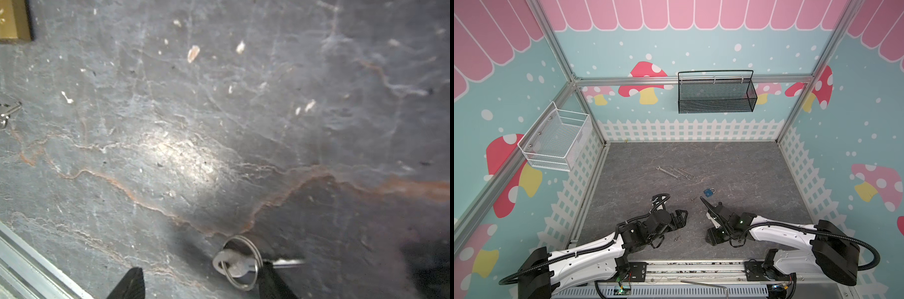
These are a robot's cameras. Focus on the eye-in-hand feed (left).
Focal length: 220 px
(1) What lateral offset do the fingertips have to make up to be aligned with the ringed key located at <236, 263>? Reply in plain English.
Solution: Probably 0.017m to the right.
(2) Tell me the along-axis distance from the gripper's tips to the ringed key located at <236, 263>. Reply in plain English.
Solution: Around 0.009m to go.
